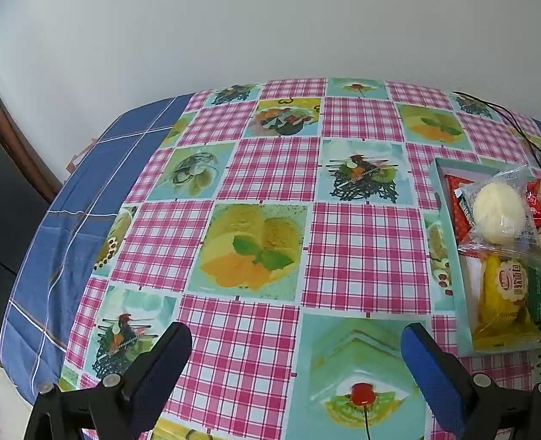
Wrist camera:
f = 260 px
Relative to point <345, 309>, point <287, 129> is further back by 17.6cm.
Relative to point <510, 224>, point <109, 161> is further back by 33.0cm.
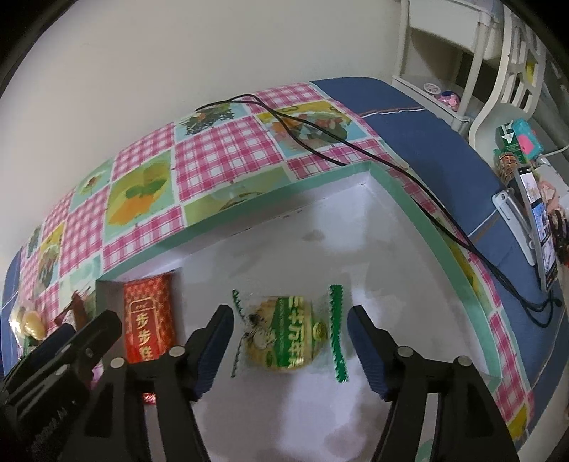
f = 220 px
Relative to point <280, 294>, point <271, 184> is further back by 5.2cm.
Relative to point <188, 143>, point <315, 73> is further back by 6.9cm.
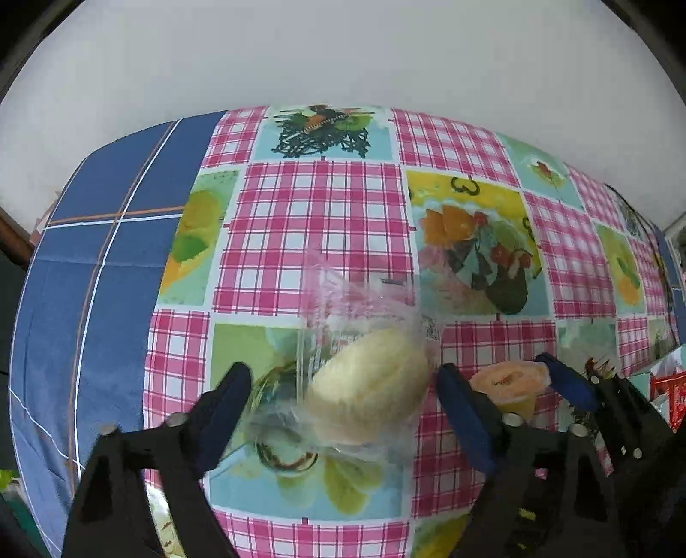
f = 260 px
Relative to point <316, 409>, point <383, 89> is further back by 10.8cm.
